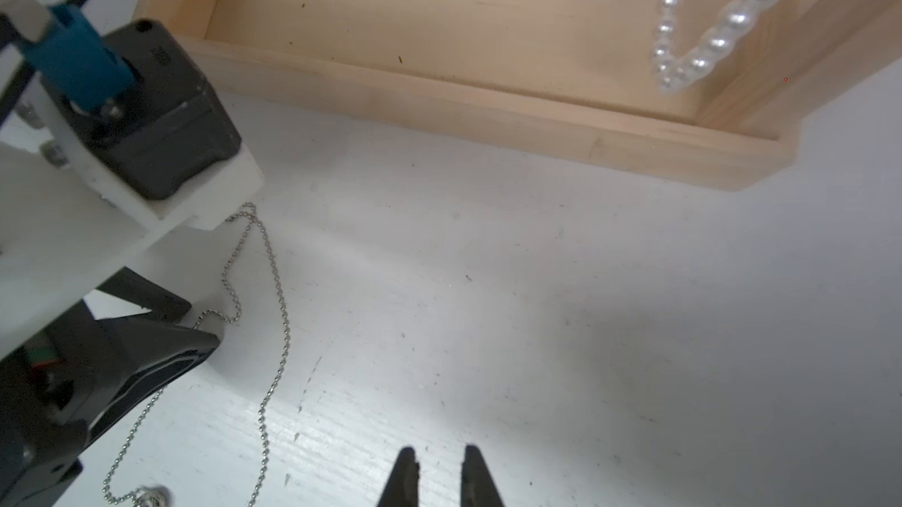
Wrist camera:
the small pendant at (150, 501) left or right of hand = left
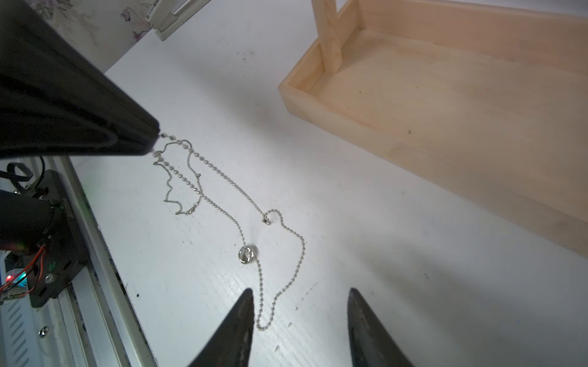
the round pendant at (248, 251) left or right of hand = left
